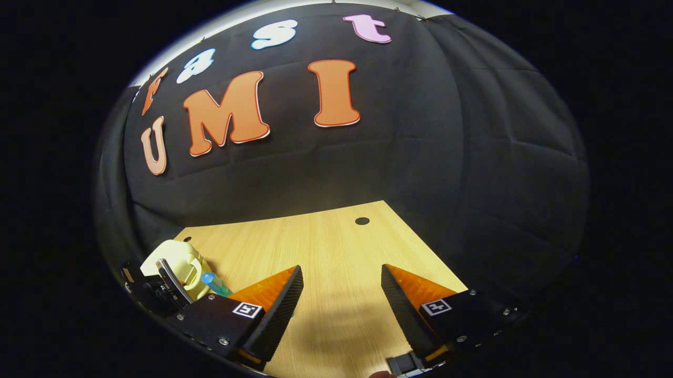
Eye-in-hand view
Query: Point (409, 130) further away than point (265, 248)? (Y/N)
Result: Y
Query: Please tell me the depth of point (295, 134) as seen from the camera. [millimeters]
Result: Roughly 547 millimetres
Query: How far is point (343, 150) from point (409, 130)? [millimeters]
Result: Roughly 293 millimetres
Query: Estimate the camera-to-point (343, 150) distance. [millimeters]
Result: Roughly 611 millimetres
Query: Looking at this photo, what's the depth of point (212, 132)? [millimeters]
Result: Roughly 460 millimetres
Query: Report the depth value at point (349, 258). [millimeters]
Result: Roughly 439 millimetres
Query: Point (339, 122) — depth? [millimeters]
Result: Roughly 551 millimetres
